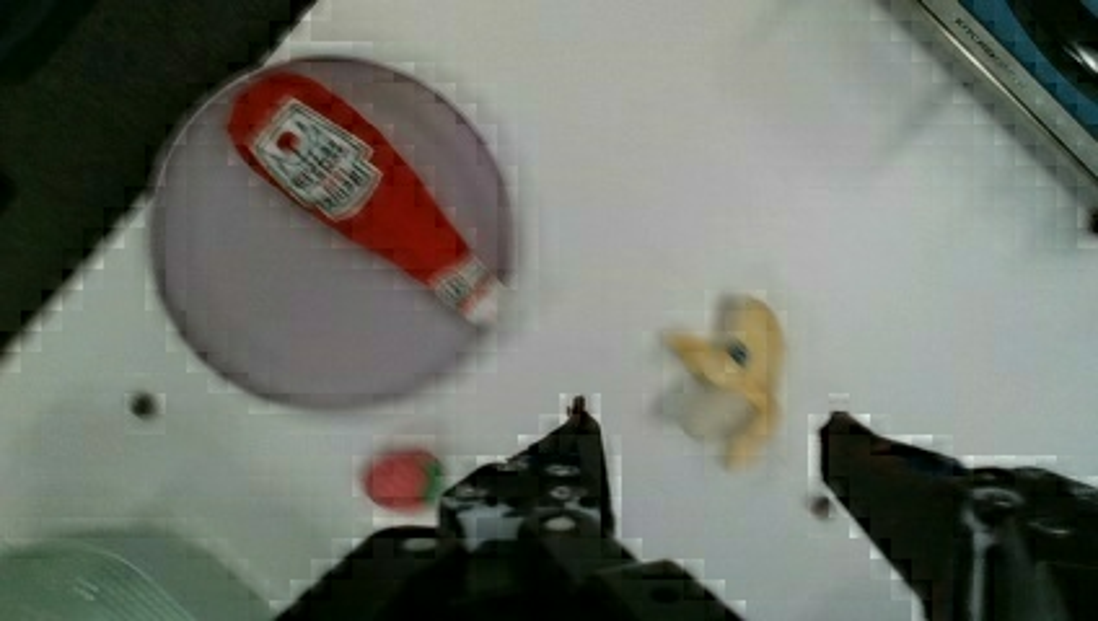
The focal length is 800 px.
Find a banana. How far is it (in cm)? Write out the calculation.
Position in the image: (734, 376)
Edge pixels: (715, 448), (723, 298)
Apparent span = √((723 − 715)² + (448 − 298)²) = 150 px
Actual span ≈ 10.9 cm
Depth = focal length × actual span / apparent span = 800 × 10.9 / 150 = 58.1 cm
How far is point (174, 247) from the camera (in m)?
0.55
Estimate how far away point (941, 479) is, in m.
0.13
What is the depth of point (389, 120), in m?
0.55
